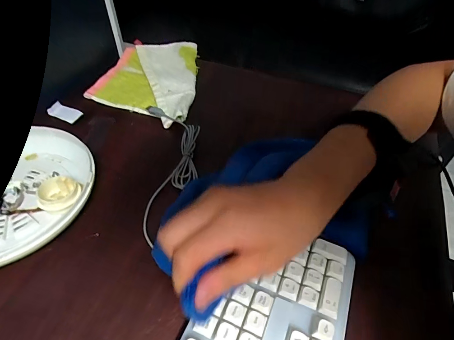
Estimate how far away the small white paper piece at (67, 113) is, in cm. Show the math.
Edges: (50, 106), (78, 119)
Physical span ~ 4.9 cm
Span in pixels = sqrt((78 - 50)**2 + (119 - 106)**2) = 31 px
Focal length ~ 300 px
Depth = focal length * physical span / span in pixels = 300 * 4.9 / 31 = 47.4 cm
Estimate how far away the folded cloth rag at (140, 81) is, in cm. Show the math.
Edges: (83, 94), (195, 94)
Physical span ~ 20.3 cm
Span in pixels = 195 - 83 = 112 px
Depth = focal length * physical span / span in pixels = 300 * 20.3 / 112 = 54.4 cm
